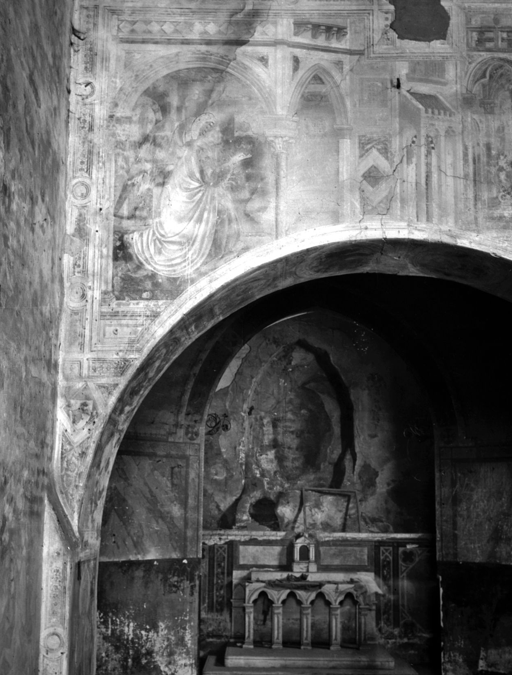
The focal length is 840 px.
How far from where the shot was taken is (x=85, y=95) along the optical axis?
6098 millimetres

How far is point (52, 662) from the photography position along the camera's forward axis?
5175mm

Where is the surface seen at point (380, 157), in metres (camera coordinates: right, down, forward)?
(0.90, -1.30, 6.14)

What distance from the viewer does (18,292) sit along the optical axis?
15.6 ft

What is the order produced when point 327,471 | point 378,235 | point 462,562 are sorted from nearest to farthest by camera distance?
point 378,235
point 462,562
point 327,471

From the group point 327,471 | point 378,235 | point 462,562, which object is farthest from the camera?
point 327,471

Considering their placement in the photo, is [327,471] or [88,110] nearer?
[88,110]

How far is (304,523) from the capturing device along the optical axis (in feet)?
35.9

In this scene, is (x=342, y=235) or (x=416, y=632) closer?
(x=342, y=235)

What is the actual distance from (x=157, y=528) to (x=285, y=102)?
4634mm

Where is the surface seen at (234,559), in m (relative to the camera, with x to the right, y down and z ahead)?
(-0.27, 2.78, 10.53)

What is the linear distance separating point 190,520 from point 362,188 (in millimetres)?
4358

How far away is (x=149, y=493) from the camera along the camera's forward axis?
346 inches

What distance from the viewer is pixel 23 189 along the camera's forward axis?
4.84 metres

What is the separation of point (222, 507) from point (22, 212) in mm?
6932

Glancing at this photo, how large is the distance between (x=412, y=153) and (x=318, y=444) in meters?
6.11

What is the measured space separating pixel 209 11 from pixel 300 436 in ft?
21.6

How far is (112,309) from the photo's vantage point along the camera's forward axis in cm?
580

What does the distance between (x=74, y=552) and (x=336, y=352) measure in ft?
22.0

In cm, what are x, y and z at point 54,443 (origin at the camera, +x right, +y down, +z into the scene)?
(-132, 69, 549)

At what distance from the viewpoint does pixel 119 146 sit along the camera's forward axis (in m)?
6.07

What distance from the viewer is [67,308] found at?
18.9 feet

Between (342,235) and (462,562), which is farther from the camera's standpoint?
(462,562)
